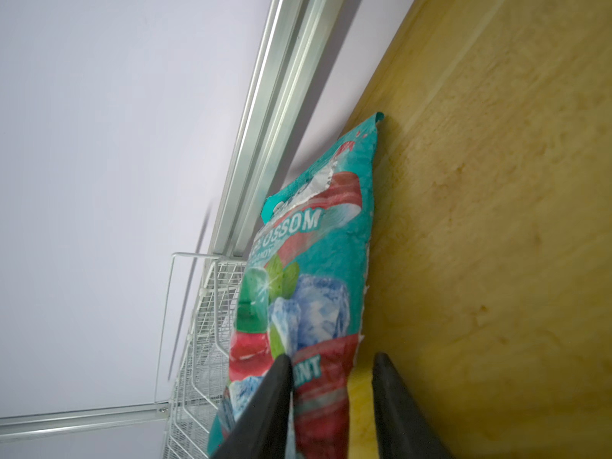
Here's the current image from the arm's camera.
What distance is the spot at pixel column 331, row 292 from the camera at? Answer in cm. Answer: 9.3 cm
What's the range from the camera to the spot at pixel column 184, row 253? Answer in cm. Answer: 24.5 cm
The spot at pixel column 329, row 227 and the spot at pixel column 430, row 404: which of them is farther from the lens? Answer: the spot at pixel column 329, row 227
